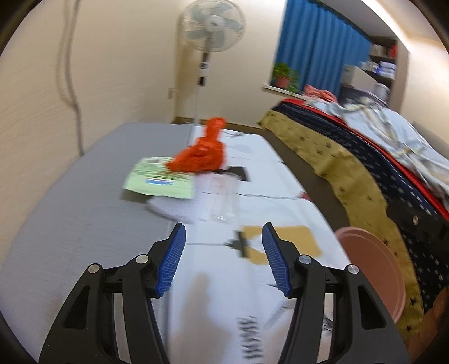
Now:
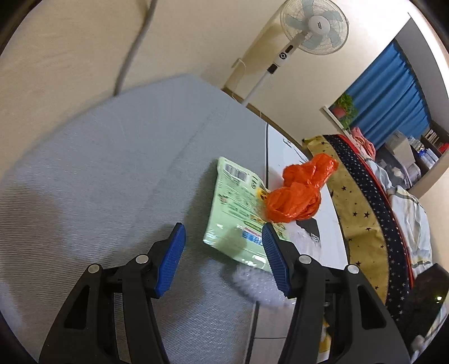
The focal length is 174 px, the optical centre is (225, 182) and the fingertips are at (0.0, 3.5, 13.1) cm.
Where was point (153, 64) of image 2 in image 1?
[96, 130]
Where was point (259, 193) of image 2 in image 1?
[166, 163]
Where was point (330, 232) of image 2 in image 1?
[267, 171]
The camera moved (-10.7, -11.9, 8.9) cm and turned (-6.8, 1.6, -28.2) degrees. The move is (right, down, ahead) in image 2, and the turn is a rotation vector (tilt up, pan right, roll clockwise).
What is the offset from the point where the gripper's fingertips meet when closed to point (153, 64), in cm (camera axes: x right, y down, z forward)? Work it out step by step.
Same point in image 1: (96, 130)
Lens distortion: too large to triangulate
Depth by eye: about 19.6 cm
Right of the camera: about -10.6 cm
Down from the camera: about -17.6 cm
From the fingertips = (right, down, depth) - fingertips = (-10.6, -17.6, 19.6) - (0.0, 3.5, 13.1) = (-10.6, -21.1, 6.5) cm
If I closed now, would that point be between the fingertips? no
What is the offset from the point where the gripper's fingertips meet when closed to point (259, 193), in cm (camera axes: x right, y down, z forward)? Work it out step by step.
Same point in image 1: (166, 163)
Lens distortion: small
Corrected for the turn = (166, 163) rotated by (6.8, -1.6, 28.2) degrees = (181, 114)
Disparity in y = 114 - 193 = -79 px
Pixels from centre = 114 - 182 = -68 px
Depth = (focal length * move down - pixels from centre * move ahead) / disparity = (174 * (-11.9) - (-68) * 8.9) / (-79) = (-2070.6 - (-605.2)) / (-79) = -1465.4 / (-79) = 18.5 cm
Right of the camera: about 3.8 cm
Down from the camera: about 1.1 cm
From the fingertips = (right, down, depth) - fingertips = (3.8, 1.1, 18.5) - (0.0, 3.5, 13.1) = (3.8, -2.4, 5.4) cm
If I closed now, would that point be between the fingertips? no
